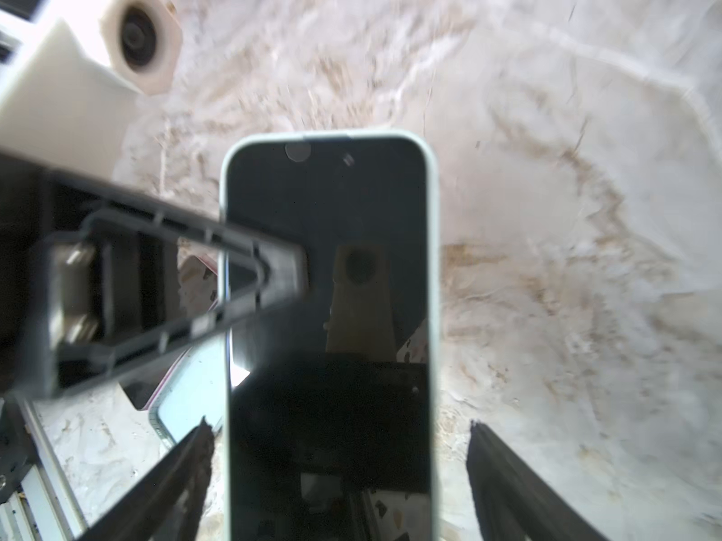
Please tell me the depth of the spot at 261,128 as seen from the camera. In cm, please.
37.5
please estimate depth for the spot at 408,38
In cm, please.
35.9
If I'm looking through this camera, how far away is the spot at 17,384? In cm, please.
8.1
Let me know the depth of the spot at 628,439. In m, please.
0.204
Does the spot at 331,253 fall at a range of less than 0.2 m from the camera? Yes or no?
yes
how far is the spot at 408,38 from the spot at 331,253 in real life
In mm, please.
364
